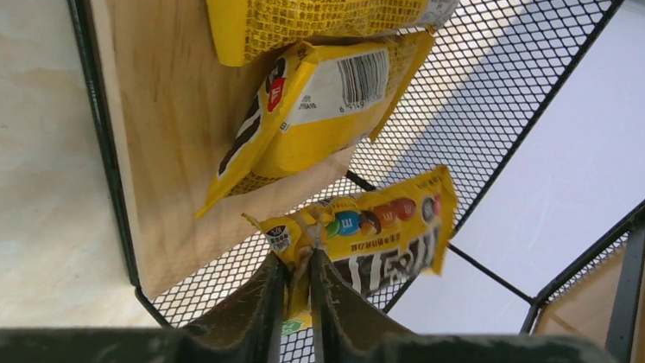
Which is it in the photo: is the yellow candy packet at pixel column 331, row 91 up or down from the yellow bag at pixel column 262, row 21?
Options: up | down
down
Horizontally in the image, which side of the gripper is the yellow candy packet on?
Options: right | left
right
